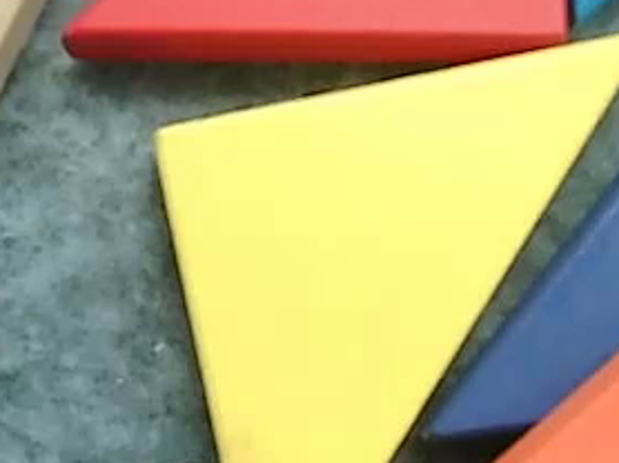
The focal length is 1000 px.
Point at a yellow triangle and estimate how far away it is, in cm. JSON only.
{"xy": [350, 228], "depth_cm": 13.1}
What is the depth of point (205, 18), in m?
0.134
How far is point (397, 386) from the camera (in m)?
0.129
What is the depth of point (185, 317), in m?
0.137
